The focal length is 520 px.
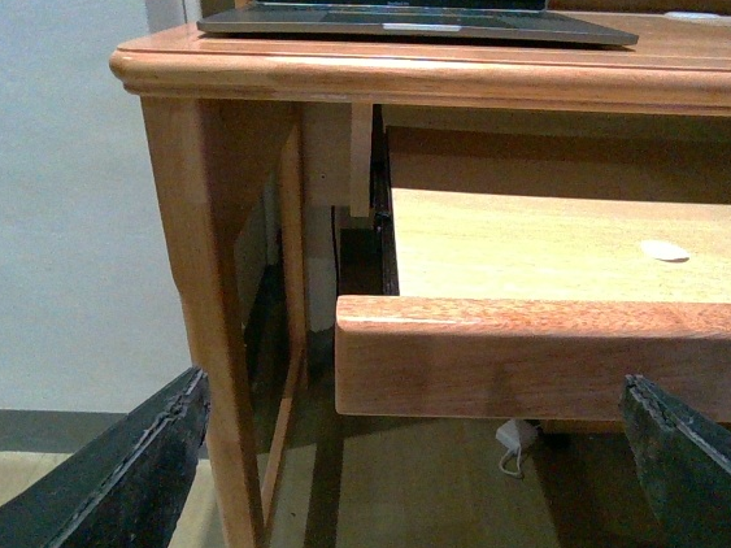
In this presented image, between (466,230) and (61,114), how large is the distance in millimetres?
539

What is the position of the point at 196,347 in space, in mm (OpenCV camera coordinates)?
(-135, 59, 415)

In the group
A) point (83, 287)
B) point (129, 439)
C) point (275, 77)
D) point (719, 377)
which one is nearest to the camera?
point (129, 439)

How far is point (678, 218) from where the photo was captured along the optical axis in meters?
0.317

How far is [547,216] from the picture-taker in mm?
311

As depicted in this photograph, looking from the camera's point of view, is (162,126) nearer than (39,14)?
Yes

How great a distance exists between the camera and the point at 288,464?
2.924ft

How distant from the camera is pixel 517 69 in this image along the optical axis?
295mm

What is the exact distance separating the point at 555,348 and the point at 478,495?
0.768 metres

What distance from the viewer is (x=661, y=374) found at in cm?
19.2

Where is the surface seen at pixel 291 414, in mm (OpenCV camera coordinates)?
(-132, 251, 920)

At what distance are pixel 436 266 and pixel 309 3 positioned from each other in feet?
1.331

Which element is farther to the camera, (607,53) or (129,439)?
(607,53)

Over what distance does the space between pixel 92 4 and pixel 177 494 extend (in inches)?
24.50

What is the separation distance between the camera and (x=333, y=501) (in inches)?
33.24

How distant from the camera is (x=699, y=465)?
7.9 cm

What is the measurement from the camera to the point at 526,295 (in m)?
0.234

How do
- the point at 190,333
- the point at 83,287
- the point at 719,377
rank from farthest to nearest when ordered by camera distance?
the point at 83,287
the point at 190,333
the point at 719,377

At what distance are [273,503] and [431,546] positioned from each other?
0.255m

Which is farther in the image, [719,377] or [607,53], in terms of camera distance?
[607,53]

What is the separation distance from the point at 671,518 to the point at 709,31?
1.834ft

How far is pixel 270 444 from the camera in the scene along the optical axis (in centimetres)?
90.3

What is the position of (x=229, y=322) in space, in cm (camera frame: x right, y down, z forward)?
(-10.9, 3.9, 41.6)
